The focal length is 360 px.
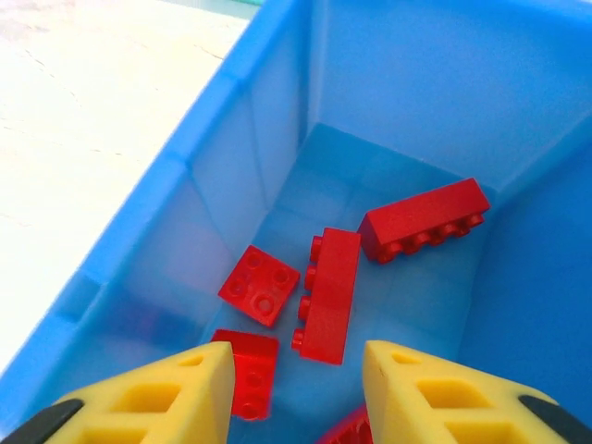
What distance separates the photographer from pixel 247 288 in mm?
185

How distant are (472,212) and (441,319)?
0.197ft

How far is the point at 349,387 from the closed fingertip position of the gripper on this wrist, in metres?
0.108

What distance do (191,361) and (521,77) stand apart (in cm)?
17.3

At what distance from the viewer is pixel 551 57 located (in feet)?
0.478

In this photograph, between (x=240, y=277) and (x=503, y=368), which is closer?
(x=503, y=368)

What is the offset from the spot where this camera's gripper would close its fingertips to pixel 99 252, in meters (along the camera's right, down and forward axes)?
(-0.054, -0.027, 0.005)

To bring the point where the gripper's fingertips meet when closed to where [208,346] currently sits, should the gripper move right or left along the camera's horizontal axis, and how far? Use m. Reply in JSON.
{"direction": "left", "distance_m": 0.021}

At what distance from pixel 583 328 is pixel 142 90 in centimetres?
27.6

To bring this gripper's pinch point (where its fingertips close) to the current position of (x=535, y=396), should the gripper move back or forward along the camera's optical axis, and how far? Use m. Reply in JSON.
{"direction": "back", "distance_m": 0.030}

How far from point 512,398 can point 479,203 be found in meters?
0.147

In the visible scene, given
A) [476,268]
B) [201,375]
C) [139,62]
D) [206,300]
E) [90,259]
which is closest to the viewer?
[201,375]

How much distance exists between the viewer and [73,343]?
9.1 centimetres

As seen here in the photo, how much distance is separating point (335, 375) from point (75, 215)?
0.589ft

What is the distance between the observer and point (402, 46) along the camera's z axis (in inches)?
6.71

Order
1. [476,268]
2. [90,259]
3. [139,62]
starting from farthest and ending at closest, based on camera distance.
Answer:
[139,62], [476,268], [90,259]

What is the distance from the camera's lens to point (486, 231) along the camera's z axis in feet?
0.705

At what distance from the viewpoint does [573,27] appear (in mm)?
134

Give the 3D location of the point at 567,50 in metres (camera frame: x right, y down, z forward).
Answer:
(0.108, -0.068, 0.141)

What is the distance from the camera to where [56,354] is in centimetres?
8.9

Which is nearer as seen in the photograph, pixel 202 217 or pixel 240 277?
pixel 202 217

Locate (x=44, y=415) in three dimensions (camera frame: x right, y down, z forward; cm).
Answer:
(-4.1, 3.2, 5.9)

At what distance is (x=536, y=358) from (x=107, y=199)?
233mm

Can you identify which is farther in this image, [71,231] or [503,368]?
[71,231]

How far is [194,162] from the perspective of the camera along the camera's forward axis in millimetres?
114

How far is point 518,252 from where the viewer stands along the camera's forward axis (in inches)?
6.75

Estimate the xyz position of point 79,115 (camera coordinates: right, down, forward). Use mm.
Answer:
(-147, -75, 249)
